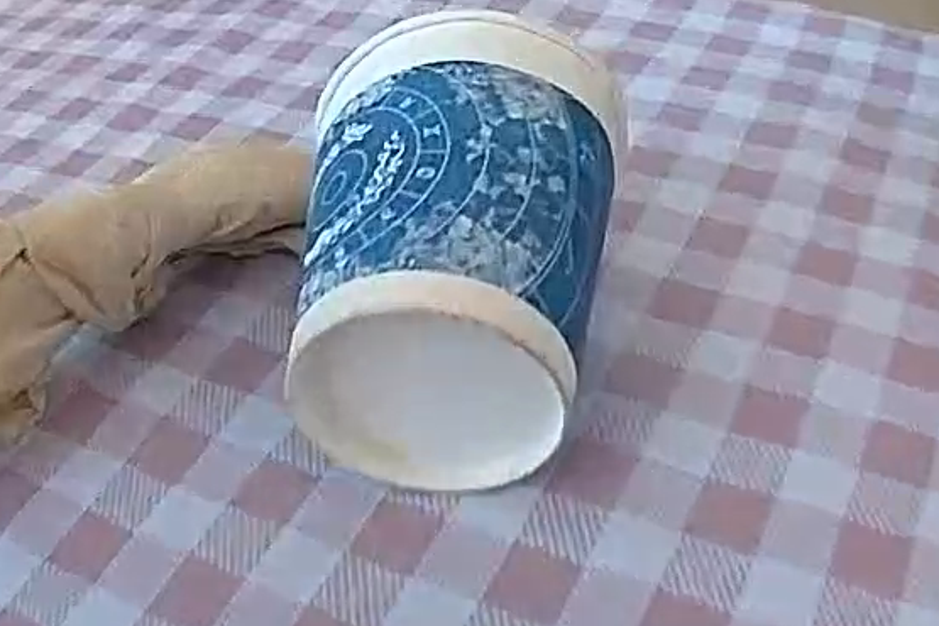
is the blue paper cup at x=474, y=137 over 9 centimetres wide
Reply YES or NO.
NO.
